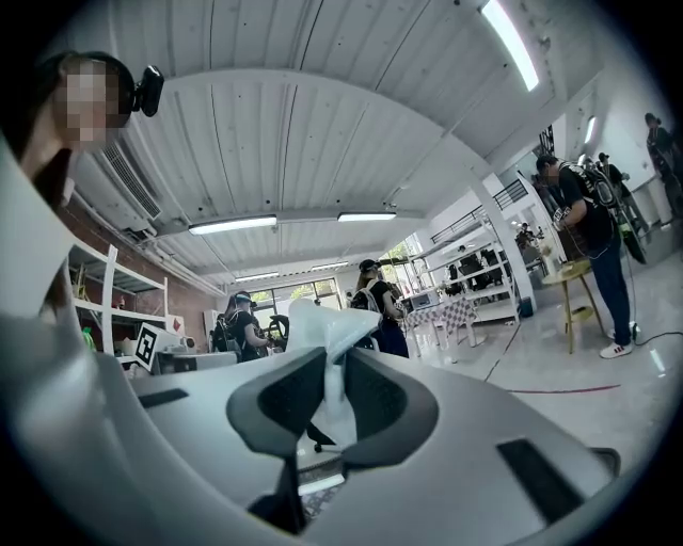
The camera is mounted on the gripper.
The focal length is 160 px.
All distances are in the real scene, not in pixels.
Straight-line distance, the spot at (411, 145) to the spot at (336, 140): one hundred three centimetres.
The distance from the camera to the spot at (231, 146) is one hundred twenty-three centimetres.
Between the spot at (336, 140) and the spot at (232, 149), the more distant from the lens is the spot at (336, 140).
The spot at (328, 201) lies at roughly two hundred fifty-six centimetres from the camera.
